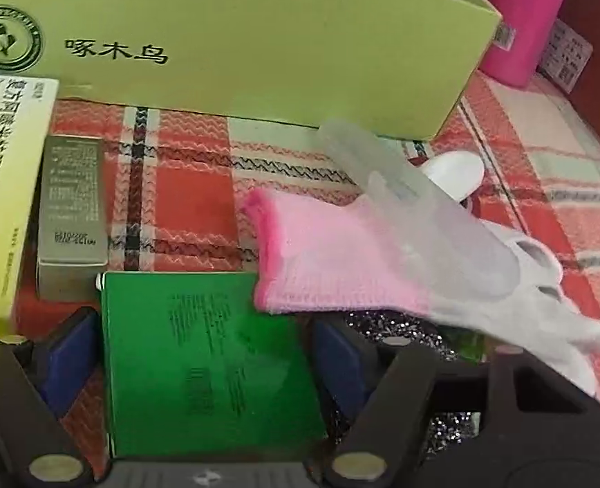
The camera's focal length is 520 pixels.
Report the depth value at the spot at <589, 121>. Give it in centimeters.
Seen from the camera, the spot at <589, 121> lies at a depth of 39.4cm.
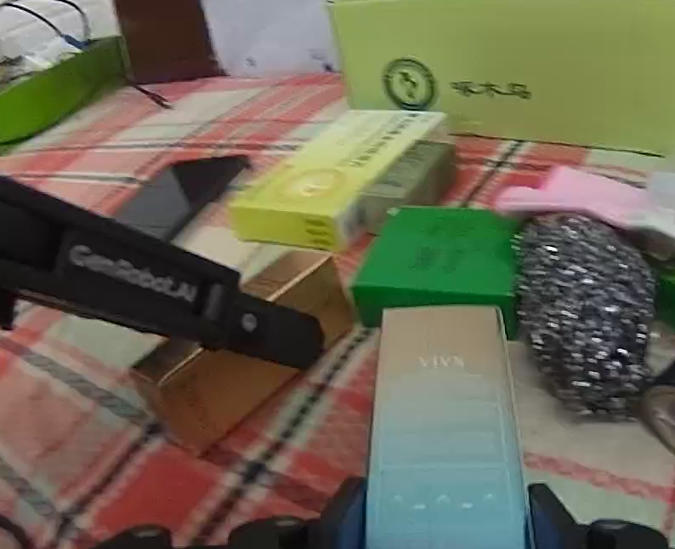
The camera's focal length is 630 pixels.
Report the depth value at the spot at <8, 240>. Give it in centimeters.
Seen from the camera, the spot at <8, 240> lies at a depth of 11.1cm.
